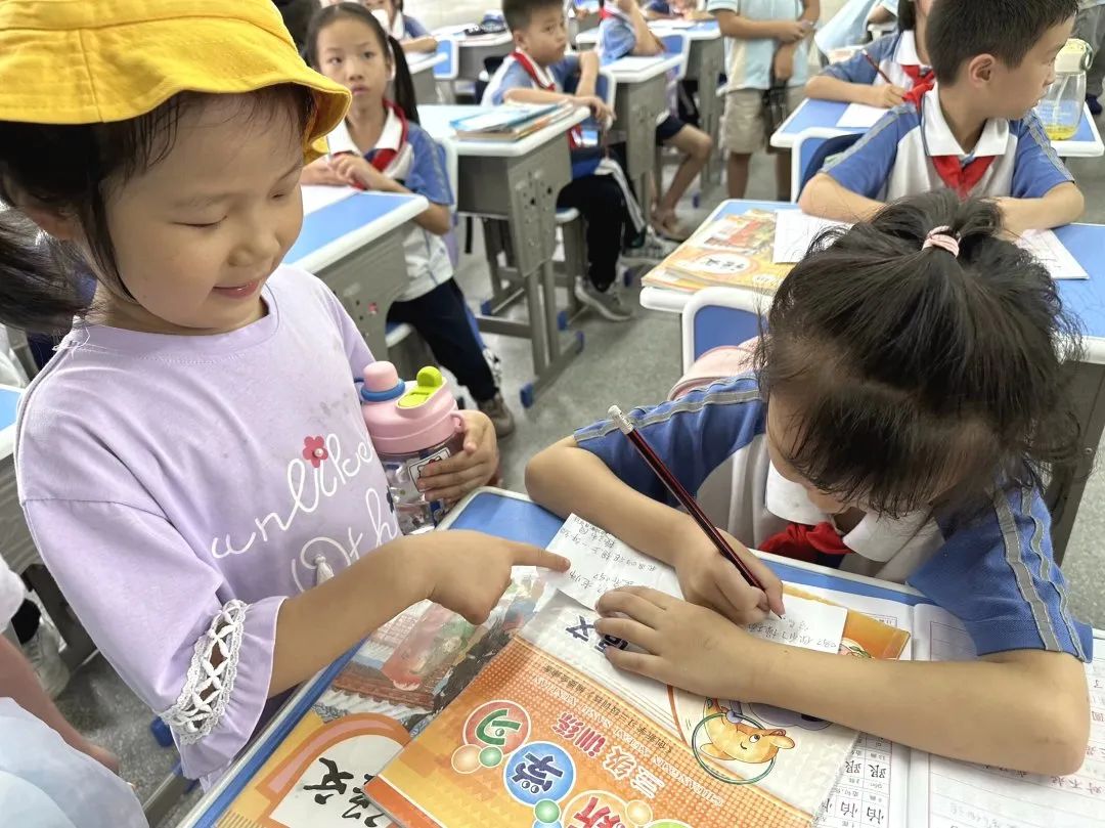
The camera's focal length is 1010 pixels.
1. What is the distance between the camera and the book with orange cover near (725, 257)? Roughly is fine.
about 1169 mm
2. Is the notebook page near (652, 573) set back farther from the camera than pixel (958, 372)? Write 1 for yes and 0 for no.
1
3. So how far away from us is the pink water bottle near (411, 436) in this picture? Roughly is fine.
about 798 mm
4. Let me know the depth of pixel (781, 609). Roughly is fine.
about 695 mm
